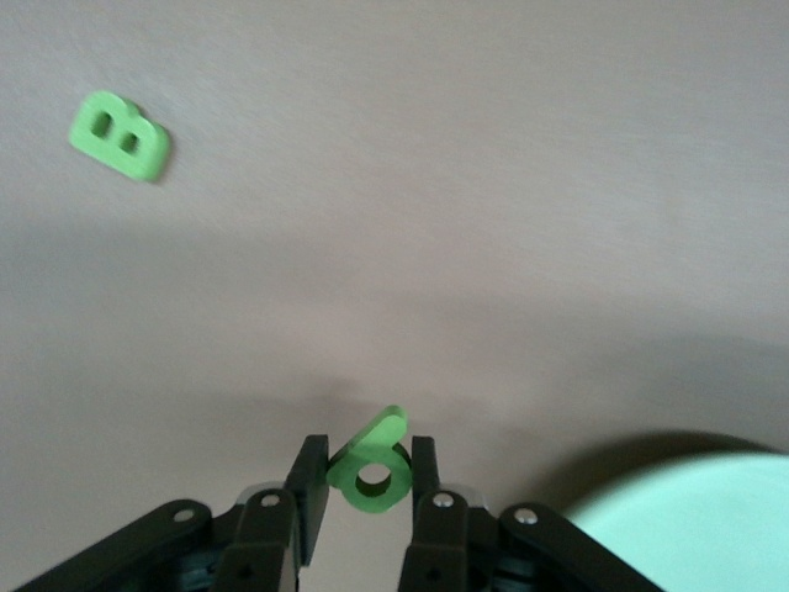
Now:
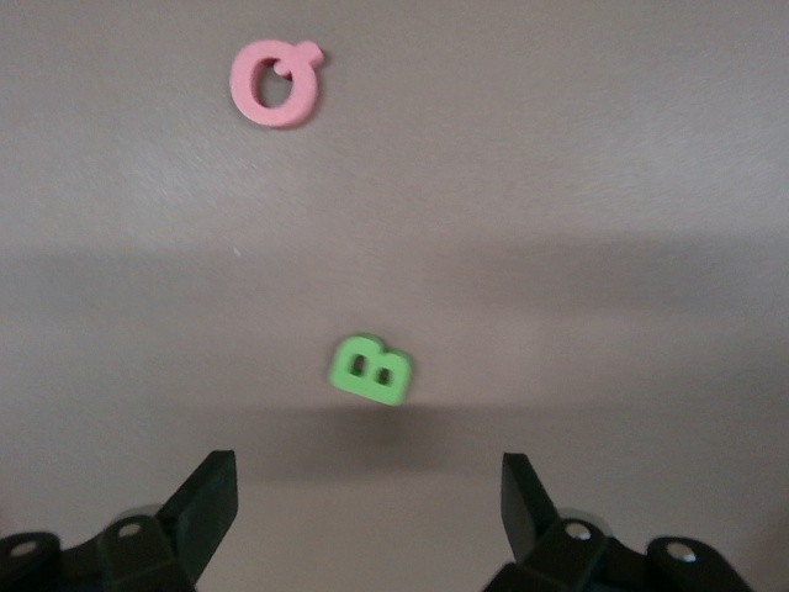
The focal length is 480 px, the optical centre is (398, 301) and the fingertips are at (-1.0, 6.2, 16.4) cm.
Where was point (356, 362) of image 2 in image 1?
[101, 120]
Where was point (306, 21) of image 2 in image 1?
out of view
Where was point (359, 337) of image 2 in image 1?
[109, 93]
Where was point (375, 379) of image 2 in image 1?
[119, 144]
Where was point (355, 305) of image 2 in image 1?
[114, 61]
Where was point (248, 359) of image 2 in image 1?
out of view
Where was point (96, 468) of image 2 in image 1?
out of view
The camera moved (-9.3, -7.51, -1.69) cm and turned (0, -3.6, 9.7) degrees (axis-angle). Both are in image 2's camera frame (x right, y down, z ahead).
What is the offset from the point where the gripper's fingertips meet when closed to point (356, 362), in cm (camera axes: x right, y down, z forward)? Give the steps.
In image 1: (101, 120)
Lens distortion: small
Without the rotation = (101, 120) rotated by (0, 3.6, -9.7) degrees = (116, 175)
Shift in x = 116 - 356 = -240 px
Pixels from centre = 116 - 398 = -282 px
Depth = (focal length * move right - pixels from centre * move ahead) / shift = (480 * (-9.3) - (-282) * (-1.69)) / (-240) = (-4464 - 476.58) / (-240) = -4940.58 / (-240) = 20.6 cm
Right of the camera = (x - centre x) * depth / focal length = (356 - 398) * 20.6 / 480 = -1.8 cm
Down from the camera = (y - centre y) * depth / focal length = (362 - 301) * 20.6 / 480 = 2.6 cm
Offset = (right, down, depth) - fingertips = (-1.8, 2.6, 20.6) - (-1.0, 6.2, 16.4) = (-0.8, -3.6, 4.2) cm
Would the fingertips close on that exact spot? no
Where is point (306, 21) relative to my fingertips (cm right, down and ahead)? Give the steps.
In image 1: out of view, so can't triangulate
Depth by eye ≈ 18.9 cm
Right of the camera = (x - centre x) * depth / focal length = (306 - 398) * 18.9 / 480 = -3.6 cm
Down from the camera = (y - centre y) * depth / focal length = (21 - 301) * 18.9 / 480 = -11.0 cm
Offset = (right, down, depth) - fingertips = (-3.6, -11.0, 18.9) - (-1.0, 6.2, 16.4) = (-2.6, -17.2, 2.5) cm
Would the fingertips close on that exact spot? no
